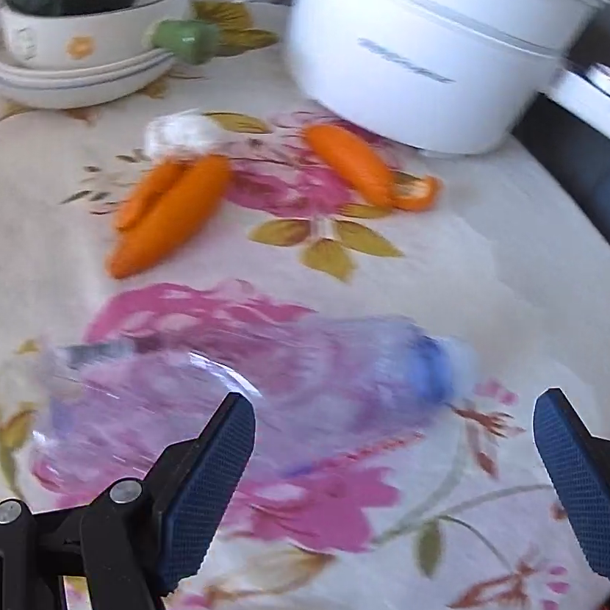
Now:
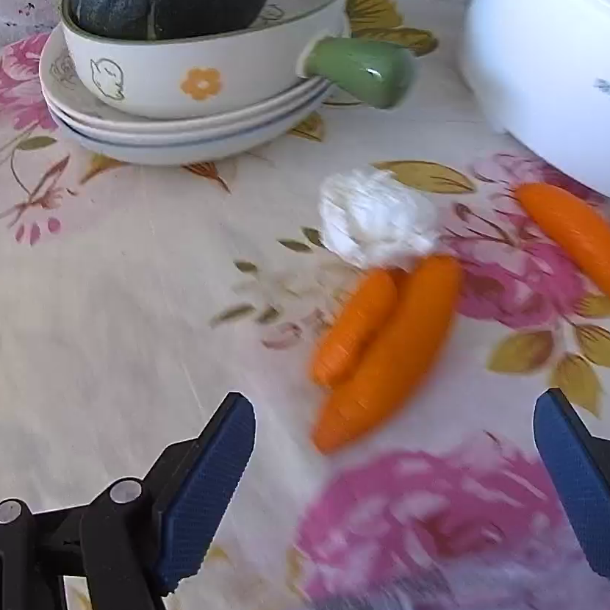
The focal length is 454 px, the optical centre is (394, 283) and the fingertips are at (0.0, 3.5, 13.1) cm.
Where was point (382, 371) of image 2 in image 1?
[158, 224]
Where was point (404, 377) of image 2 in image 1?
[177, 232]
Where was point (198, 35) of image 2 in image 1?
[82, 14]
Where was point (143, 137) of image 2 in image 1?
[39, 81]
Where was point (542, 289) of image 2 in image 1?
[310, 194]
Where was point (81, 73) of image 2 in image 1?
[8, 40]
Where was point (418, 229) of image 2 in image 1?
[202, 137]
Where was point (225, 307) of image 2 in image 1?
[73, 193]
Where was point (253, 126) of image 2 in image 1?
[111, 78]
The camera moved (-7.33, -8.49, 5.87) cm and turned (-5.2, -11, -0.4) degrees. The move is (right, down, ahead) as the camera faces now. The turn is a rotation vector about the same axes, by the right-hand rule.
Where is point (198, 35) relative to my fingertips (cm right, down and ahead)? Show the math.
Match in image 1: (82, 14)
Lens distortion: too large to triangulate
Depth ≈ 16.3 cm
Right of the camera ≈ -8.6 cm
Down from the camera ≈ -10.8 cm
Offset = (right, down, depth) - fingertips = (-8.6, -10.8, 16.3) - (0.0, 3.5, 13.1) = (-8.6, -14.3, 3.2) cm
Between the fingers? no
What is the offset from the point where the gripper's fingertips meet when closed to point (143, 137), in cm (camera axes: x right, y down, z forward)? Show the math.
Match in image 1: (39, 81)
Lens distortion: too large to triangulate
Depth ≈ 16.8 cm
Right of the camera ≈ -10.9 cm
Down from the camera ≈ -6.3 cm
Offset = (right, down, depth) - fingertips = (-10.9, -6.3, 16.8) - (0.0, 3.5, 13.1) = (-10.9, -9.8, 3.7) cm
Between the fingers? no
